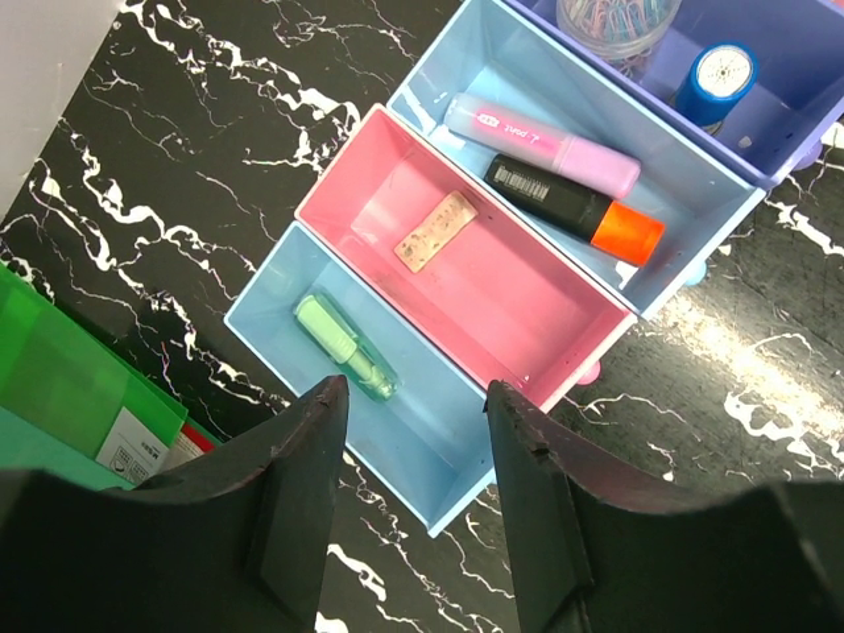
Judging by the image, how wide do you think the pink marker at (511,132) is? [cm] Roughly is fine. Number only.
2
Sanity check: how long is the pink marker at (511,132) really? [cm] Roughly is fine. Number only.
12
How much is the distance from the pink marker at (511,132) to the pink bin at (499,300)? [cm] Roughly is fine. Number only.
10
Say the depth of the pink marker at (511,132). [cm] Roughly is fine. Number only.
30
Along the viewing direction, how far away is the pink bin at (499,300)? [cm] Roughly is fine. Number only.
32
